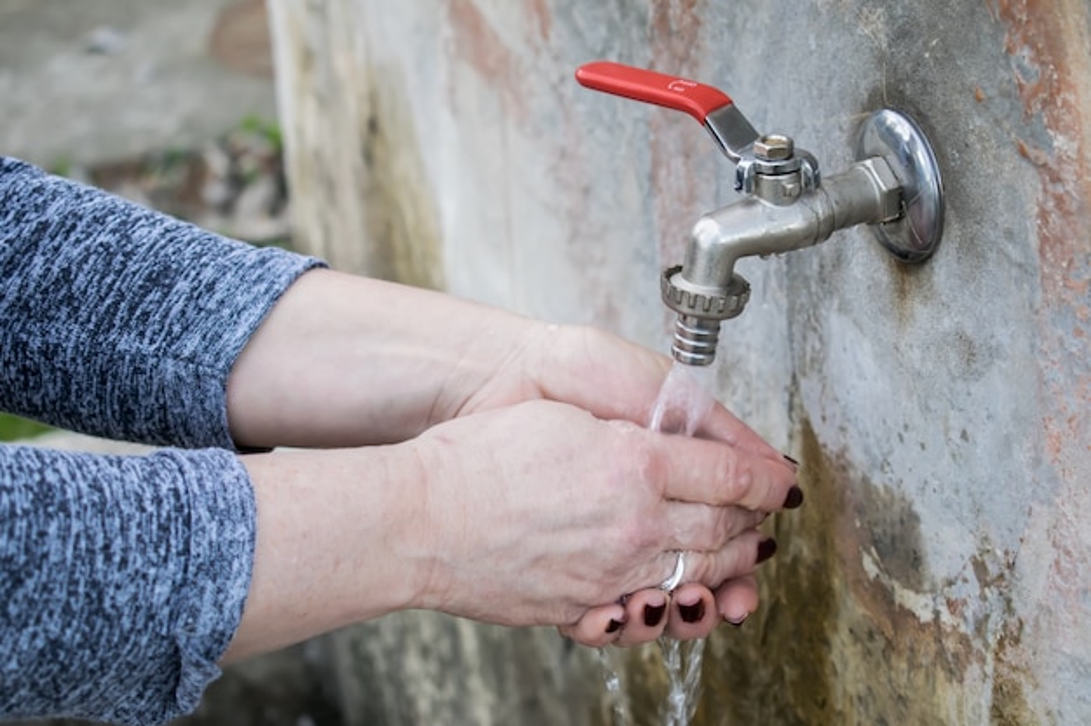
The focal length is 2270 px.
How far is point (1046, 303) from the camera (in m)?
0.891
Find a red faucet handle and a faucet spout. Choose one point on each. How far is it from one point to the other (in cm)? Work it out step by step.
Red faucet handle: pixel (675, 100), depth ≈ 95.8 cm
Faucet spout: pixel (764, 237), depth ≈ 92.7 cm
Offset in the image plane ≈ 6.9 cm
Depth offset = 95.8 − 92.7 = 3.1 cm
Total distance = √(offset in the image plane² + depth offset²) = √(6.9² + 3.1²) = 7.6 cm
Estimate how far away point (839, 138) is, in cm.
100.3
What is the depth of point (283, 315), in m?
1.131
